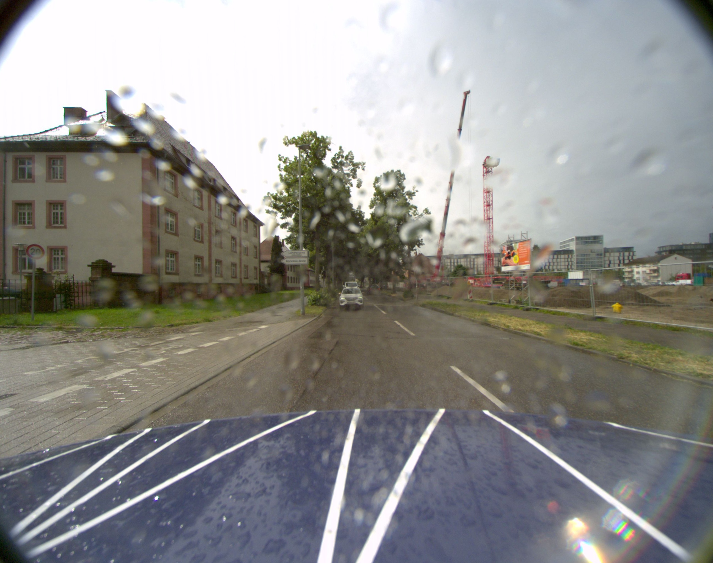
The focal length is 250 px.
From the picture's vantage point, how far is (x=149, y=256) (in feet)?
60.0

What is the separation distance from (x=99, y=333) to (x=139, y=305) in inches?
382

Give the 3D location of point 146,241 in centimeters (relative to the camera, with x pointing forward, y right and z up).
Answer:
(1824, -1543, 314)

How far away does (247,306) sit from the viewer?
17.4 meters

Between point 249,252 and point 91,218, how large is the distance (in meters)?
18.4

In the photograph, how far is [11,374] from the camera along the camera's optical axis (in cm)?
476

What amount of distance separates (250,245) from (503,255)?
32.4m

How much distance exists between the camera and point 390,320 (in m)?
11.5

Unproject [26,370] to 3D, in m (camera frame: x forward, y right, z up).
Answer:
(5.01, -6.63, -1.73)

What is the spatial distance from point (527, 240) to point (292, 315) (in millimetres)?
16161

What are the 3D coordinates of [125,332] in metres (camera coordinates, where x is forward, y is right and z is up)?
(9.07, -8.40, -1.73)

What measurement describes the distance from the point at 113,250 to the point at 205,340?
56.2ft

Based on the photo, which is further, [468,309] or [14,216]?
[14,216]

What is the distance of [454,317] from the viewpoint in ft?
42.1

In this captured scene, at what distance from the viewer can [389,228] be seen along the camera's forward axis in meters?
27.9

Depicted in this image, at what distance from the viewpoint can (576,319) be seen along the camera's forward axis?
10497 mm

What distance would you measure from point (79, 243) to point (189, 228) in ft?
22.9

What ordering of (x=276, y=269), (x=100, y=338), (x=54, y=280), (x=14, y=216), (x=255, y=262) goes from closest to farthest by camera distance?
1. (x=100, y=338)
2. (x=54, y=280)
3. (x=14, y=216)
4. (x=255, y=262)
5. (x=276, y=269)

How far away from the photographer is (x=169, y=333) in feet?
29.4

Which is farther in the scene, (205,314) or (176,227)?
(176,227)

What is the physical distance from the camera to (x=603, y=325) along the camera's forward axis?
357 inches

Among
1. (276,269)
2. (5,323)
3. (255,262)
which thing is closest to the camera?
(5,323)

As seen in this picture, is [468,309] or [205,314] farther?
[468,309]
